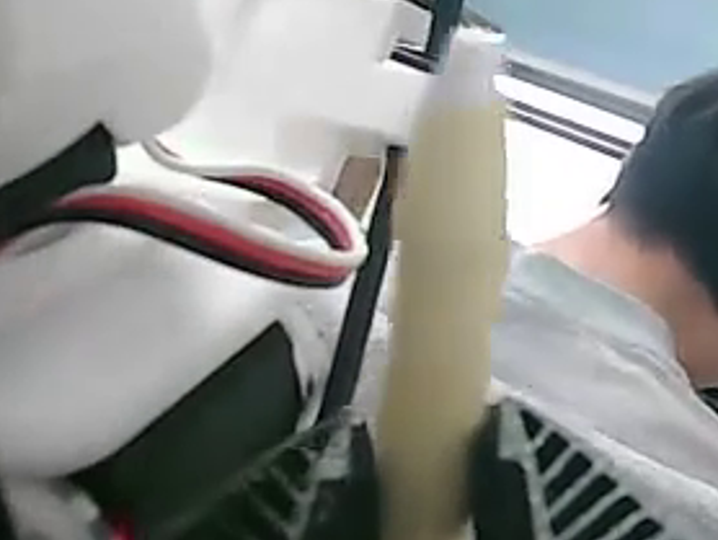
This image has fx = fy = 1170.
Operator: What's the camera depth reading for the spot at column 641, row 445?
Robot: 532 mm
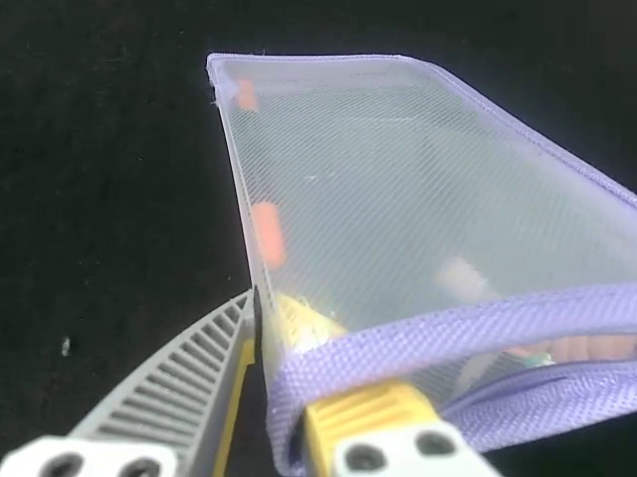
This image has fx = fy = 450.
Operator: What's the camera depth reading for the spot at column 163, row 432?
Robot: 84 mm
